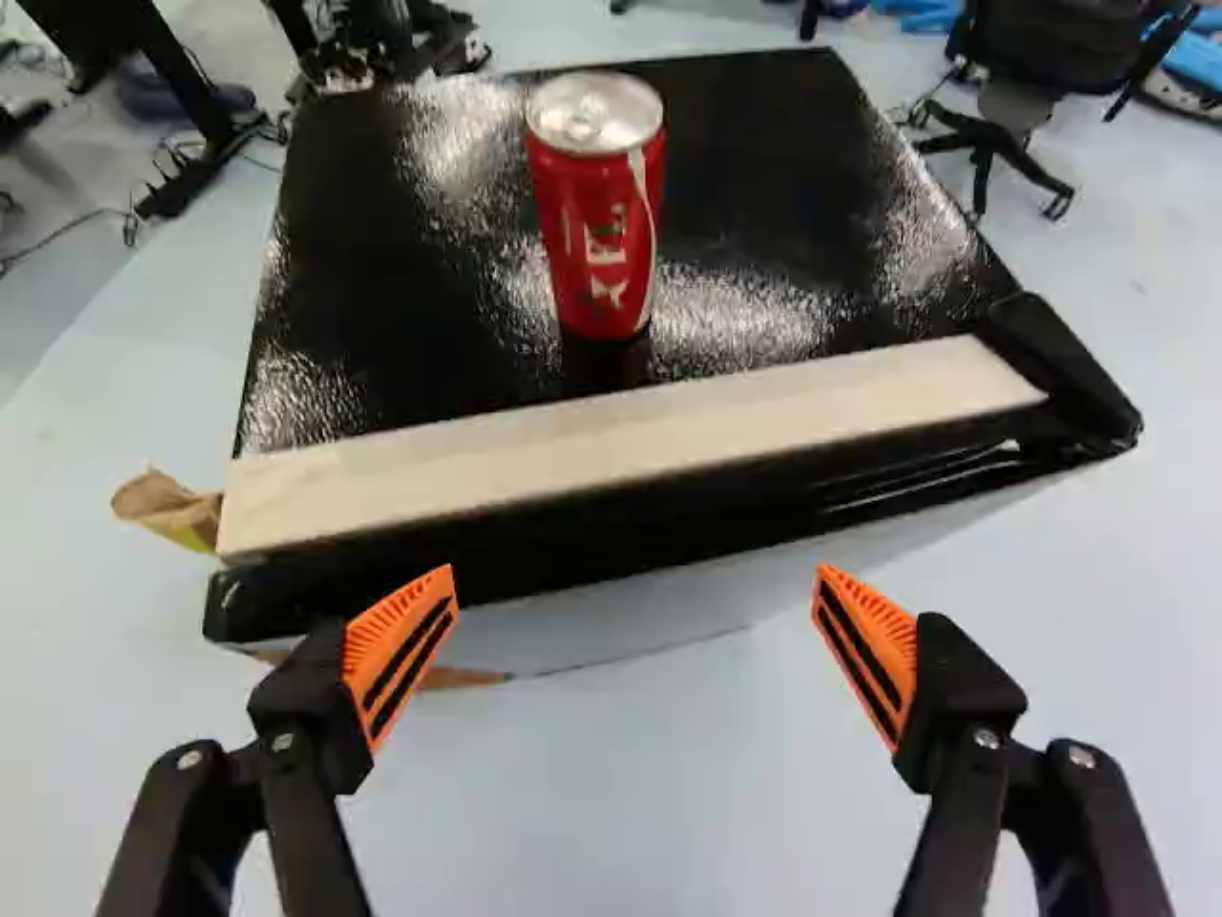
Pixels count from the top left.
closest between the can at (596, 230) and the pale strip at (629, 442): The can
